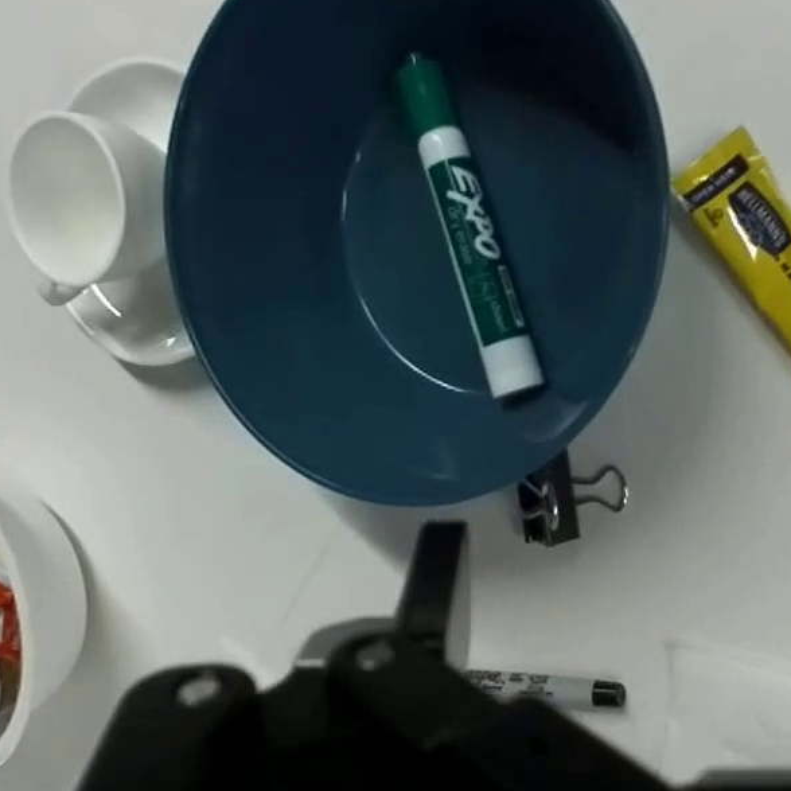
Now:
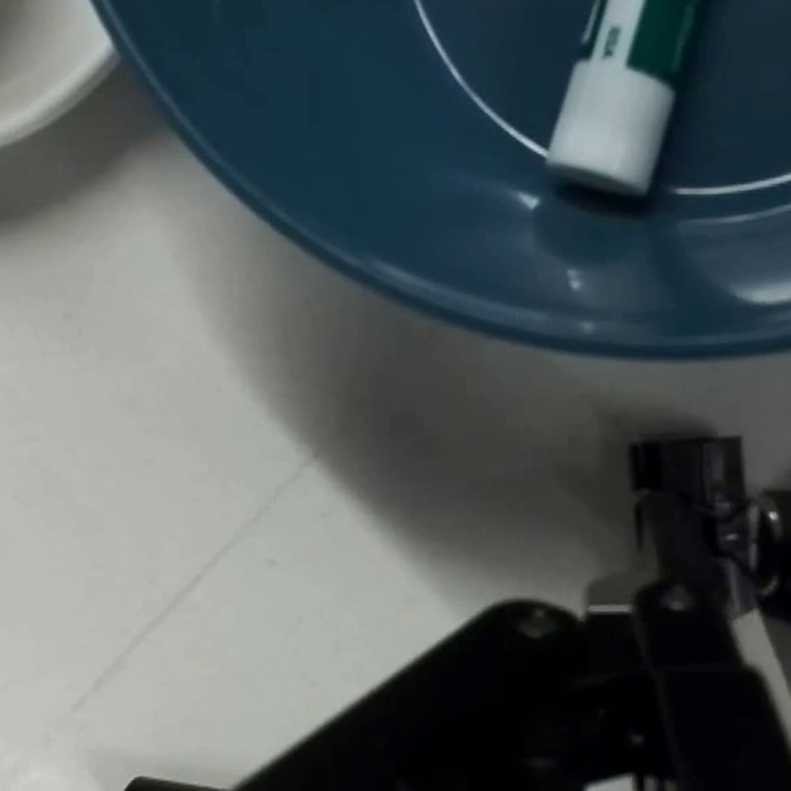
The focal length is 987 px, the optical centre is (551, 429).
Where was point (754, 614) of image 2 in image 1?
[571, 534]
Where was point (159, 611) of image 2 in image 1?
[314, 572]
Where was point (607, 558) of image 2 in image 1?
[514, 515]
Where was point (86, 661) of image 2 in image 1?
[286, 602]
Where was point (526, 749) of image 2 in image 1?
on the gripper
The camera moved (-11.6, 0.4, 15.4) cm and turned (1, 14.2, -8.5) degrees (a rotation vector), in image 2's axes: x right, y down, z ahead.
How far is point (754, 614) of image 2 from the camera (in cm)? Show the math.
In image 1: (571, 534)
Lens distortion: small
Corrected for the turn = (571, 534) rotated by (-1, -14.2, 8.5) degrees = (305, 538)
Shift in x = 305 - 754 = -449 px
Pixels from centre = 305 - 551 = -246 px
Depth = (focal length * move right - pixels from centre * move ahead) / shift = (987 * (-11.6) - (-246) * 15.4) / (-449) = (-11449.2 - (-3788.4)) / (-449) = -7660.8 / (-449) = 17.1 cm
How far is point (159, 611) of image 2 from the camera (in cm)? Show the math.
In image 1: (314, 572)
Lens distortion: small
Corrected for the turn = (314, 572) rotated by (-1, -14.2, 8.5) degrees = (10, 545)
Shift in x = 10 - 159 = -149 px
Pixels from centre = 10 - 551 = -541 px
Depth = (focal length * move right - pixels from centre * move ahead) / shift = (987 * (-11.6) - (-541) * 15.4) / (-149) = (-11449.2 - (-8331.4)) / (-149) = -3117.8 / (-149) = 20.9 cm
